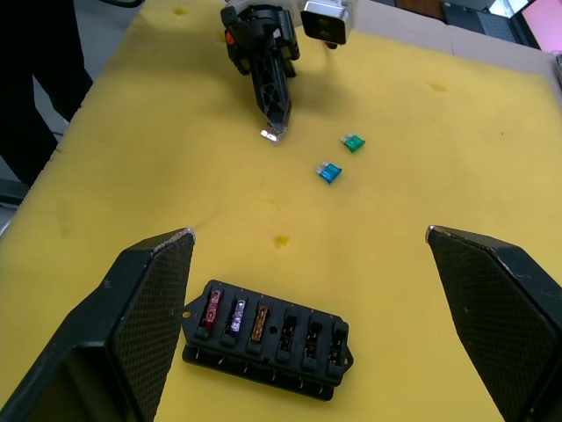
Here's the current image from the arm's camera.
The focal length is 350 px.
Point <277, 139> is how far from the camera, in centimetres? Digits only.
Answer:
30.6
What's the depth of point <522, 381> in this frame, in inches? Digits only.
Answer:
2.6
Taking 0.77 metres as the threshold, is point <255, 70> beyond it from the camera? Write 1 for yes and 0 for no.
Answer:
0
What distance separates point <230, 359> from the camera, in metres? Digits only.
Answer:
0.194
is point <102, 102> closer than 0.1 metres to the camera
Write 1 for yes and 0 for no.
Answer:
0
